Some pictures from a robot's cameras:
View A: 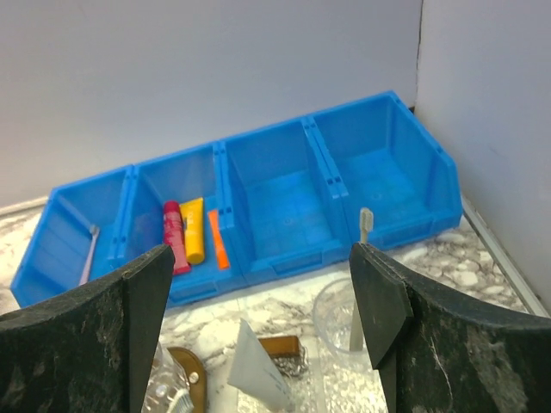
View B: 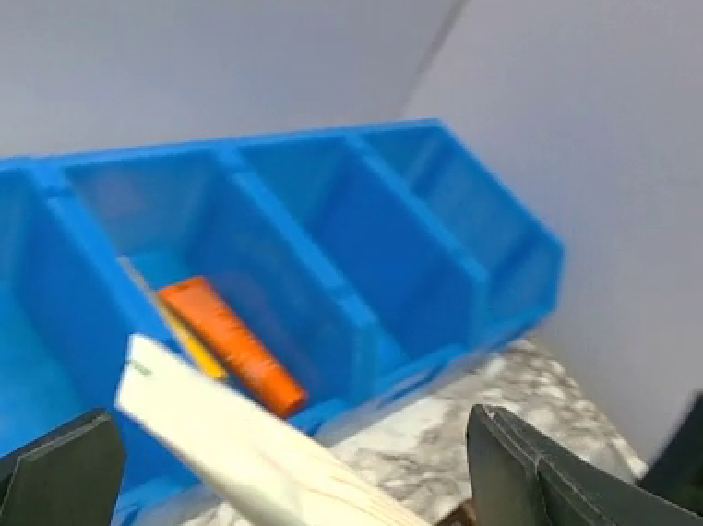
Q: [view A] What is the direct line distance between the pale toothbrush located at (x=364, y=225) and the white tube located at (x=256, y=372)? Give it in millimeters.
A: Roughly 170 mm.
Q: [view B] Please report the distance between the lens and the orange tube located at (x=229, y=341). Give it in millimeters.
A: Roughly 564 mm from the viewpoint.
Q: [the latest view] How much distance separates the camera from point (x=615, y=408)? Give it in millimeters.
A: Roughly 800 mm.
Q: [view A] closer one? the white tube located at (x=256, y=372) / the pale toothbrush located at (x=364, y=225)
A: the white tube
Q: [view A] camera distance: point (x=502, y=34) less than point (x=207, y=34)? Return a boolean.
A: True
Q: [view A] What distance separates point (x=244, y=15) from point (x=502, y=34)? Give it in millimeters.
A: I'd say 376 mm.
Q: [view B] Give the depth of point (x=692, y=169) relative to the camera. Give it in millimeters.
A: About 716 mm from the camera.
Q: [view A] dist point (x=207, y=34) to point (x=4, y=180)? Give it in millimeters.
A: I'd say 555 mm.
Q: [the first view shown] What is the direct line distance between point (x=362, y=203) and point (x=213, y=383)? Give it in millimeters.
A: approx 341 mm
